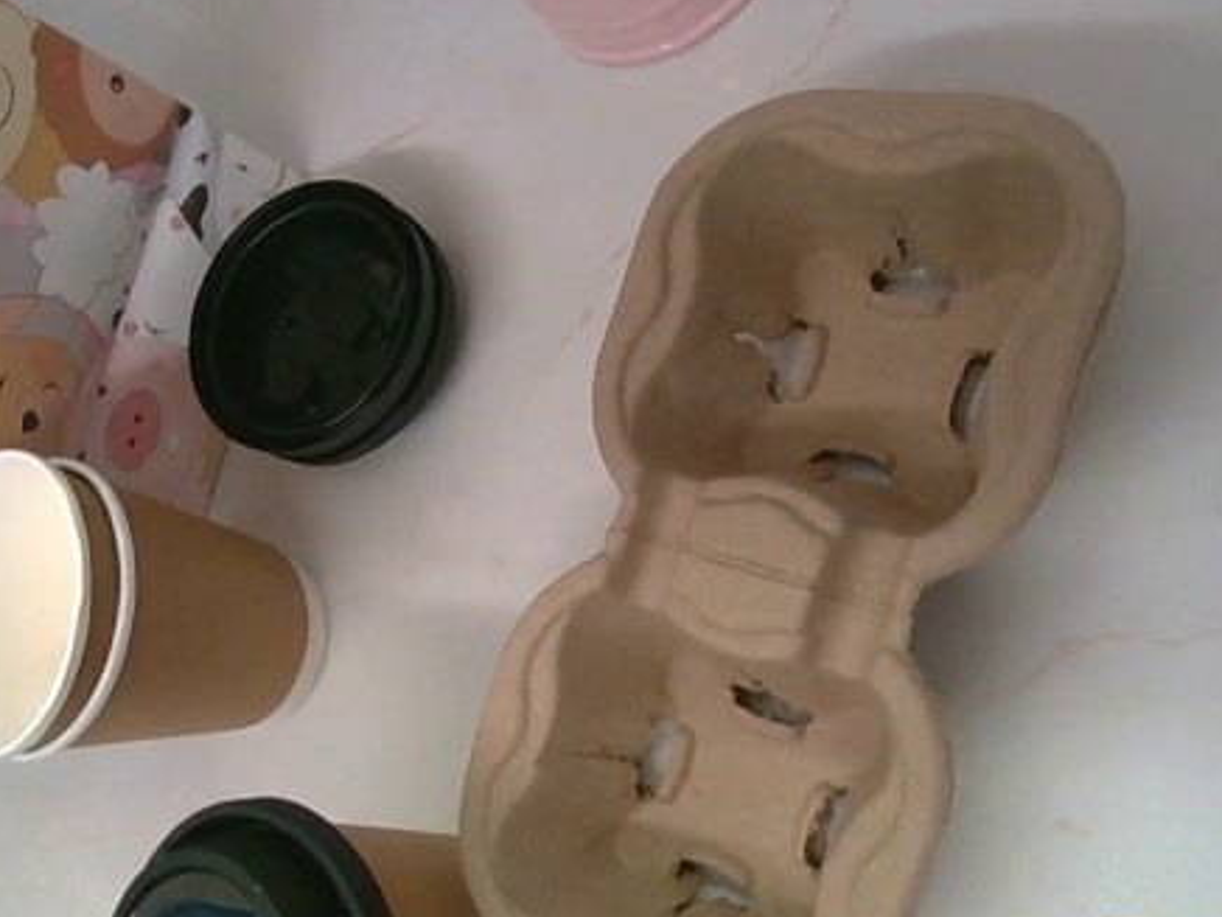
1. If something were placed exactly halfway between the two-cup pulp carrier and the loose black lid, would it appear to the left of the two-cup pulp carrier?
yes
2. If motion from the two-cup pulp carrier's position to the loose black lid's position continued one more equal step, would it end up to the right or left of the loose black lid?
left
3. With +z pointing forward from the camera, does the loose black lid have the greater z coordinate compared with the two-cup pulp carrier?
yes
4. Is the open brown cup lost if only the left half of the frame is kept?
no
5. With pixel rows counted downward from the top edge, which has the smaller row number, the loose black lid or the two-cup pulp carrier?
the loose black lid
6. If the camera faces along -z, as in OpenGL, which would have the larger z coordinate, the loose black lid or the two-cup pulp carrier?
the two-cup pulp carrier
